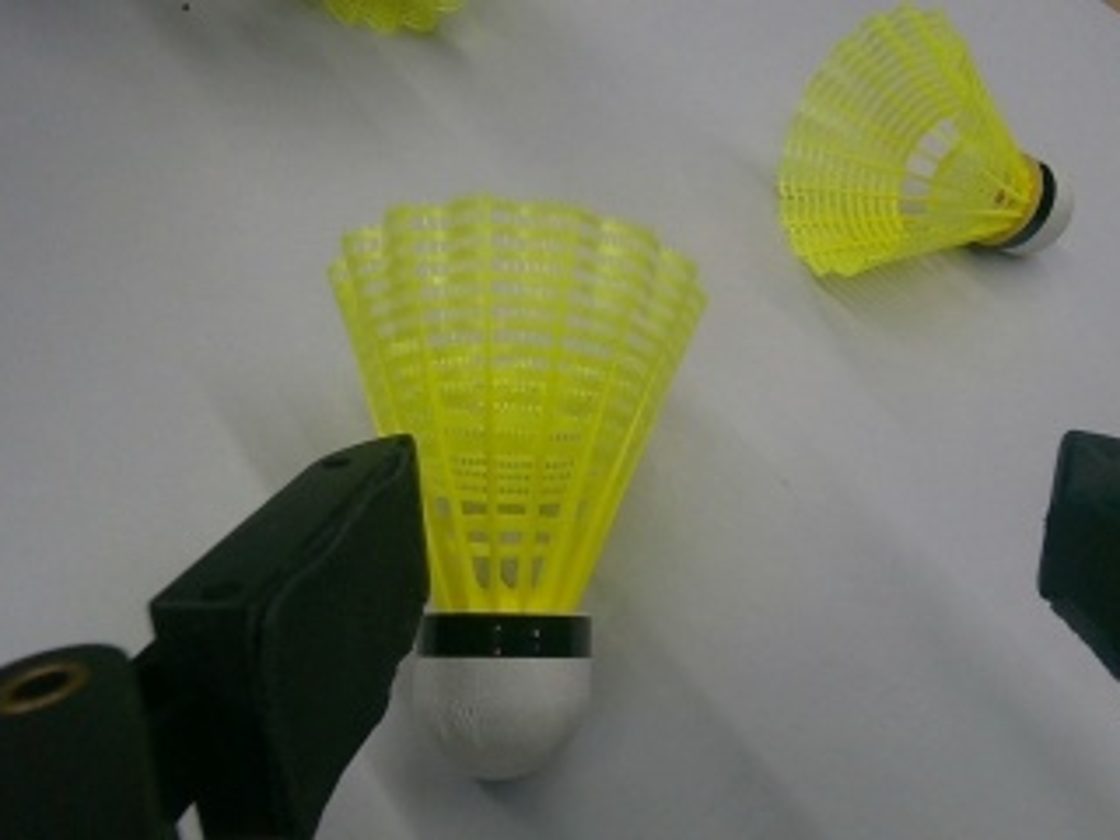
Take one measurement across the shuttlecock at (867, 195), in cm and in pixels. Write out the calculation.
Actual span ≈ 5.9 cm
Edge pixels: (794, 249), (993, 106)
Apparent span = √((993 − 794)² + (249 − 106)²) = 245 px
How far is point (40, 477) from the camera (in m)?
0.131
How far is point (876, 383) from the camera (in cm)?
18.7
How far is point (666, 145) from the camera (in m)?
0.222
